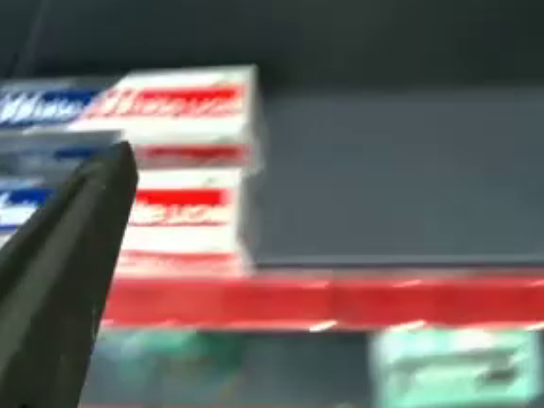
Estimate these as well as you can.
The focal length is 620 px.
depth to the shelf @ [352, 295] - 36.7 cm
depth to point [240, 65] - 45.9 cm
depth to point [53, 144] - 38.0 cm
depth to point [463, 123] - 40.5 cm
